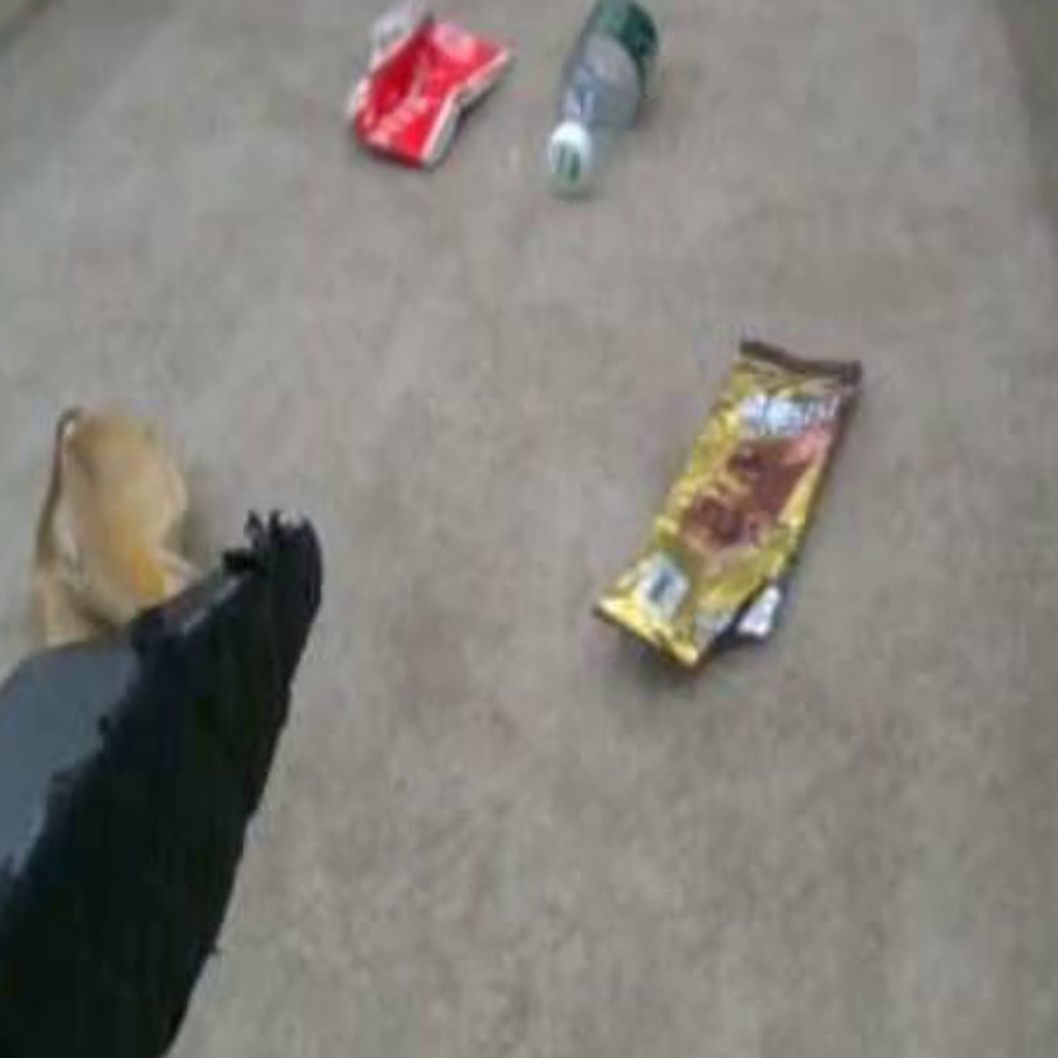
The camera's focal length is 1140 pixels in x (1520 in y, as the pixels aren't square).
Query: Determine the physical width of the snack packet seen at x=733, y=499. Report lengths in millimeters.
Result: About 74 mm across.
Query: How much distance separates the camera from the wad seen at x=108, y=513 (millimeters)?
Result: 574 mm, roughly.
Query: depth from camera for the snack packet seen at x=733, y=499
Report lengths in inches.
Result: 23.8 in from the camera.
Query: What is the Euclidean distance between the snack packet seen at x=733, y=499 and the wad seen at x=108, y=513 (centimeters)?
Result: It comes to 31.8 cm.
